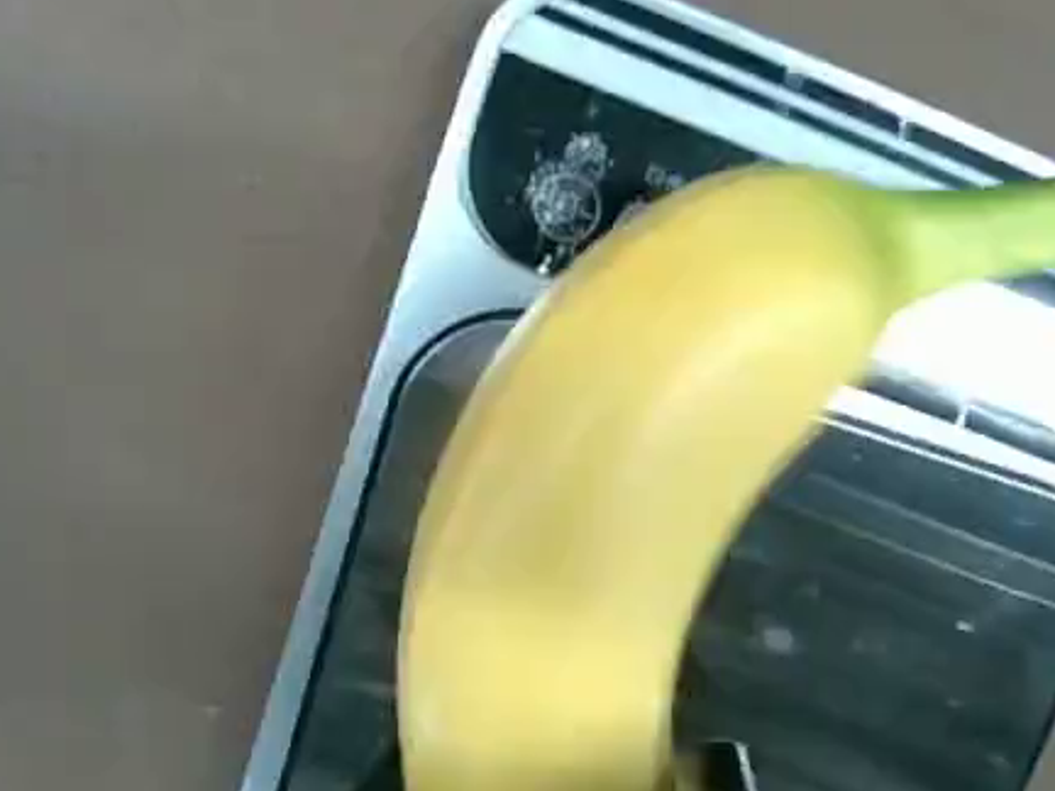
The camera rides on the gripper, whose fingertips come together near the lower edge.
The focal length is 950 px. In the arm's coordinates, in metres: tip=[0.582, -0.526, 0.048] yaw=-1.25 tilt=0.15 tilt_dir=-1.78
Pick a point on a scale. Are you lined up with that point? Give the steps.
Scale: pixel (892, 628)
Spot straight below the gripper: (567, 784)
Offset right in the picture: about 0.065 m
Offset up in the picture: about 0.015 m
Picture right, in the arm's axes = (cos(yaw), sin(yaw)) = (cos(-1.25), sin(-1.25)) = (0.315, -0.949)
Picture up, in the arm's axes = (-sin(yaw), cos(yaw)) = (0.949, 0.315)
Move = offset right * picture right + offset up * picture up = 0.065 * (0.315, -0.949) + 0.015 * (0.949, 0.315) = (0.035, -0.057) m
Goal = tip + move = (0.582, -0.526) + (0.035, -0.057) = (0.617, -0.583) m
Length of the move = sqrt(0.035^2 + (-0.057)^2) = 0.067 m
Lined up (within 0.02 m)? 0.067 >= 0.02, so no
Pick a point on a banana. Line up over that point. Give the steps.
Banana: pixel (643, 404)
Spot straight below the gripper: (567, 784)
Offset right in the picture: about 0.009 m
Offset up in the picture: about 0.066 m
Picture right, in the arm's axes = (cos(yaw), sin(yaw)) = (cos(-1.25), sin(-1.25)) = (0.315, -0.949)
Picture up, in the arm's axes = (-sin(yaw), cos(yaw)) = (0.949, 0.315)
Move = offset right * picture right + offset up * picture up = 0.009 * (0.315, -0.949) + 0.066 * (0.949, 0.315) = (0.065, 0.012) m
Goal = tip + move = (0.582, -0.526) + (0.065, 0.012) = (0.647, -0.514) m
Length of the move = sqrt(0.065^2 + 0.012^2) = 0.066 m
Lined up before moving (within 0.02 m)? 0.066 >= 0.02, so no
